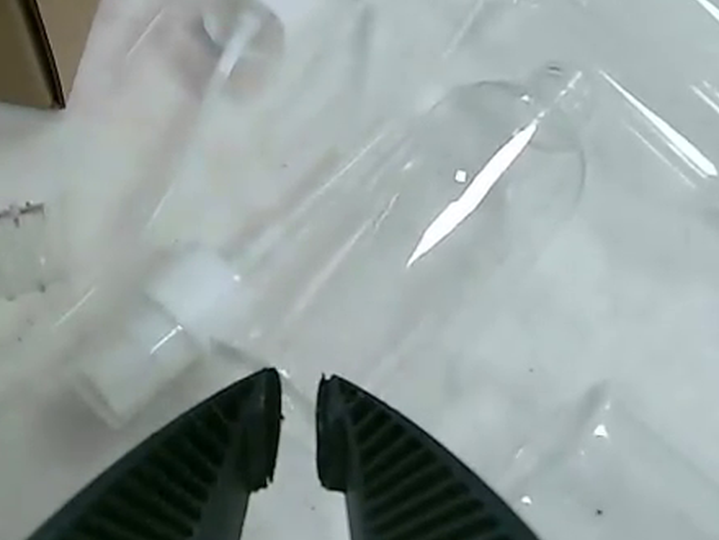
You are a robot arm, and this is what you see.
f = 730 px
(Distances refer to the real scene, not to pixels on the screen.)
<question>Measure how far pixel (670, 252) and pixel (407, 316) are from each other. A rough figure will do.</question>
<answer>3 in</answer>
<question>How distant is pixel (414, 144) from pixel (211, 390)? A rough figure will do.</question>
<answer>4 in</answer>
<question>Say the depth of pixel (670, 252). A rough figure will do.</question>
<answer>8 in</answer>
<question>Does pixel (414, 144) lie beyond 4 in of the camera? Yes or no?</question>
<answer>yes</answer>
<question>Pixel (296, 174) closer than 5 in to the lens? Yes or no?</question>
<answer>no</answer>
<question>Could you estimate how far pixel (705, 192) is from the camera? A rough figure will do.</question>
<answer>9 in</answer>
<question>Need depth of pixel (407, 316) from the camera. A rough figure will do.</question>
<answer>7 in</answer>
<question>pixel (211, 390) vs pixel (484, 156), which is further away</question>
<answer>pixel (484, 156)</answer>
